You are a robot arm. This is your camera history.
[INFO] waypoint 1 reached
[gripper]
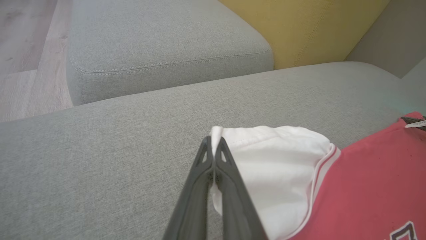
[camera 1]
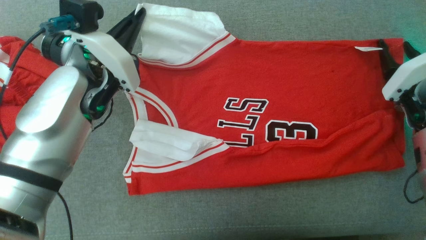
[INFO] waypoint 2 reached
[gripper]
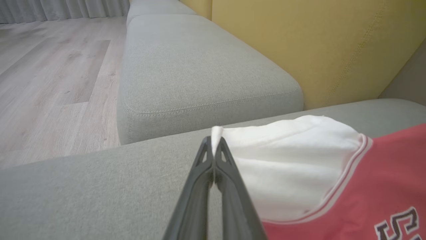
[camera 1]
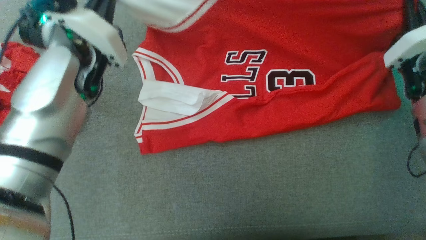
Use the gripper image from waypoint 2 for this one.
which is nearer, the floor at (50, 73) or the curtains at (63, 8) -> The floor.
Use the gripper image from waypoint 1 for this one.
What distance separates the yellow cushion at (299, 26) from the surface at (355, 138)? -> 15.5 in.
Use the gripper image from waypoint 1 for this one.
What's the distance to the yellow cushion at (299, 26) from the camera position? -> 18.2 in.
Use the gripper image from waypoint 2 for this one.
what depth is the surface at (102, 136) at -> 29.7 in.
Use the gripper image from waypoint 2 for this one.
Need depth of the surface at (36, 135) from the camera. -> 28.4 in.
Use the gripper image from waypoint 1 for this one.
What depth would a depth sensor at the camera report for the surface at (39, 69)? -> 29.6 in.
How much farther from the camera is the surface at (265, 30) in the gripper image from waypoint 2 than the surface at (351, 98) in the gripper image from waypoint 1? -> 15.5 in.
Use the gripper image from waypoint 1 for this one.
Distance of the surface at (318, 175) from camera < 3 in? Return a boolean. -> False
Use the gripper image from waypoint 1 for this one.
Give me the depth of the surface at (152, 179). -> 6.1 in.
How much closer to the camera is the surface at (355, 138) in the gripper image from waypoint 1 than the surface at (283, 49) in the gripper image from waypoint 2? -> 15.5 in.
